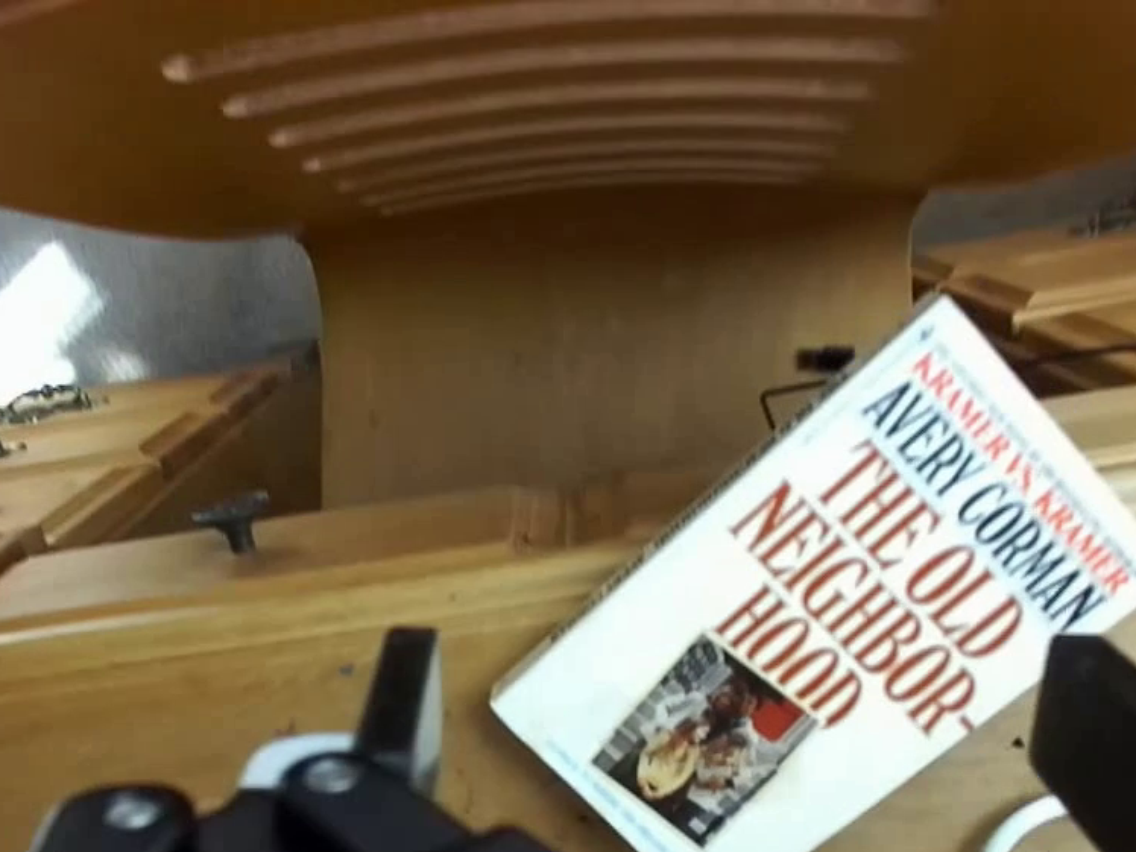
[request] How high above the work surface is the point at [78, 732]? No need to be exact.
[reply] Its height is 0 mm.
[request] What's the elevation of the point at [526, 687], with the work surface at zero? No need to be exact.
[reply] Its height is 17 mm.
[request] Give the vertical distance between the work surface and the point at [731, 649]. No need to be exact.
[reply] It's 20 mm up.
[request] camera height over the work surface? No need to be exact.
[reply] The camera is at 335 mm.
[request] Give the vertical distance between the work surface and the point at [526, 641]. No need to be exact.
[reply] Its height is 0 mm.
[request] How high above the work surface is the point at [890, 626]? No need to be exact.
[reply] It's 21 mm up.
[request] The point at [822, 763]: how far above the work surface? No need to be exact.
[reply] Its height is 19 mm.
